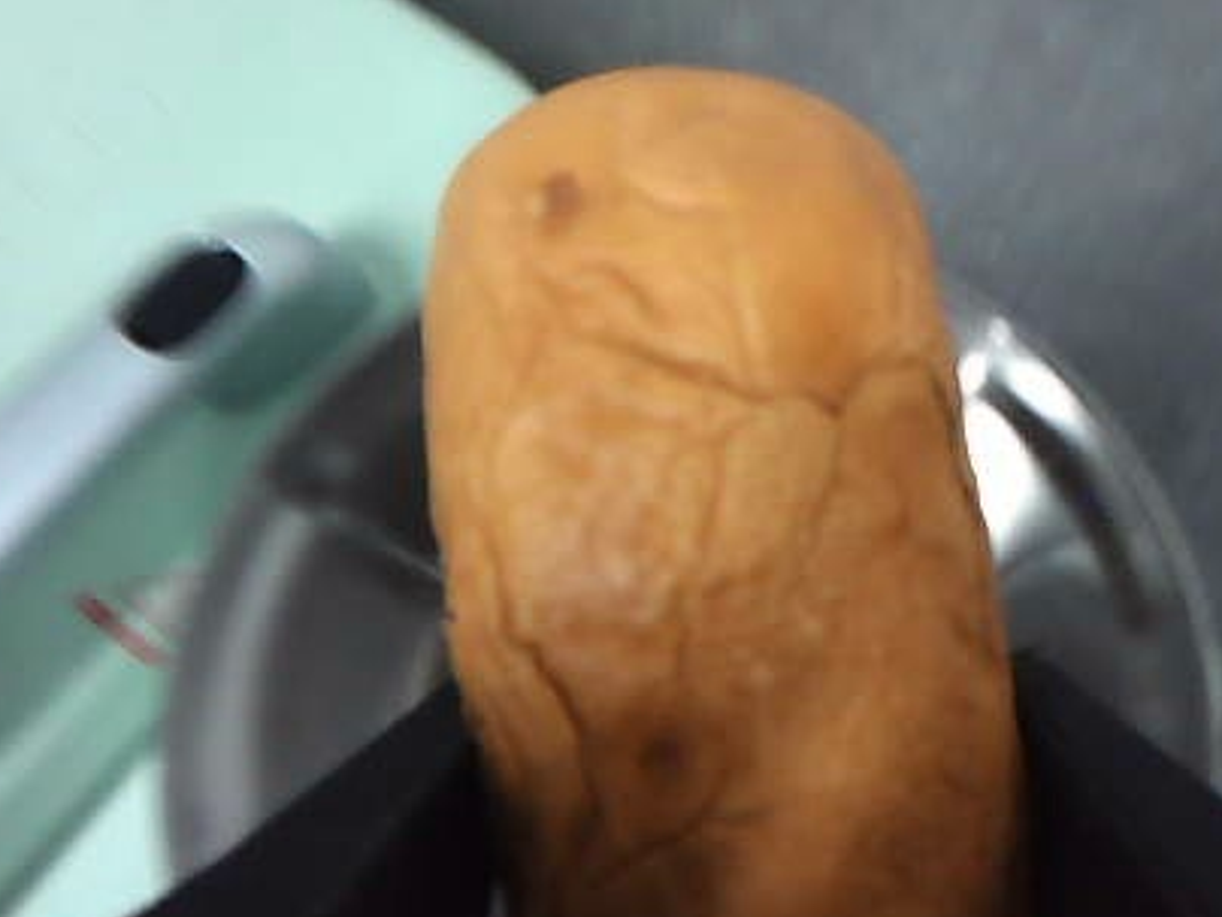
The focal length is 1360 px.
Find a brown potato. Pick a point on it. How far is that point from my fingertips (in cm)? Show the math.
Where the fingertips would meet: at (761, 705), depth: about 12.3 cm
Brown potato: at (730, 646), depth: about 9.1 cm
Ahead = object depth - fingertip depth = 9.1 - 12.3 = -3.2 cm
Right of the fingertips: about -0.2 cm
Down from the fingertips: about -1.2 cm
Total distance = sqrt(ahead^2 + right^2 + down^2) = sqrt((-3.2)^2 + (-0.2)^2 + (-1.2)^2) = 3.4 cm
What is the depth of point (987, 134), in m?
0.402
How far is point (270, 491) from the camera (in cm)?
21.2
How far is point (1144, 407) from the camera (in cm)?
37.2
